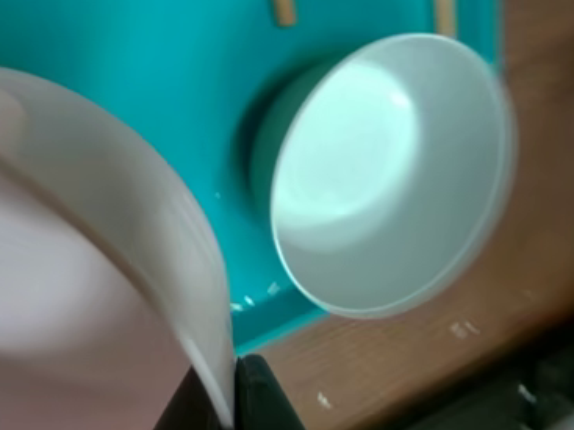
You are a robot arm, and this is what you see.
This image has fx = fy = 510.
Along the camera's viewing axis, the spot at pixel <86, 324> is 129 millimeters out.
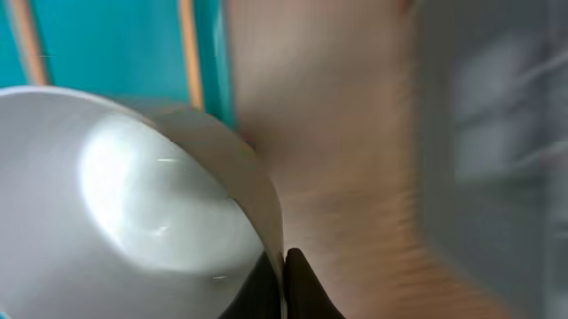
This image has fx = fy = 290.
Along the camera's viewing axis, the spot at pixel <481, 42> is 189 millimeters out.
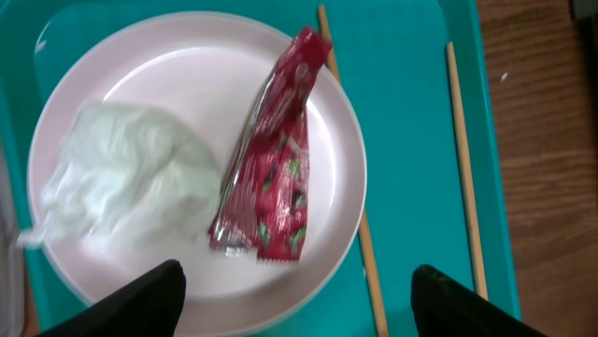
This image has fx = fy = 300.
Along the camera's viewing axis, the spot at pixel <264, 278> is 196 millimeters out.
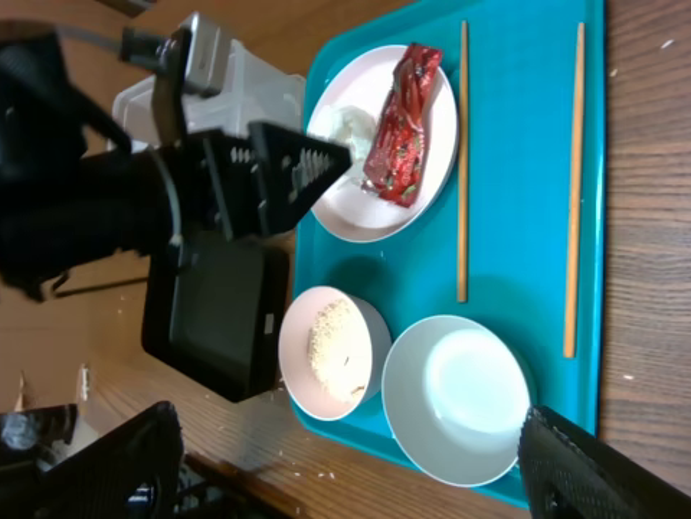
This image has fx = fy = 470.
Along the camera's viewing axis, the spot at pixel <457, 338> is 373 millimeters out.
